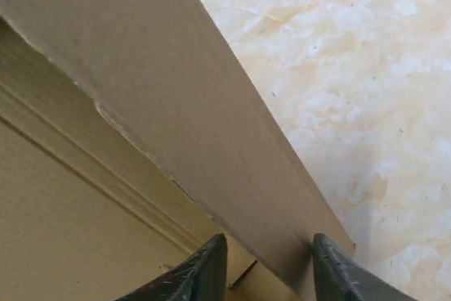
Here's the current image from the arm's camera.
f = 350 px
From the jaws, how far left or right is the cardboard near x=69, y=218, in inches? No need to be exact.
4 inches left.
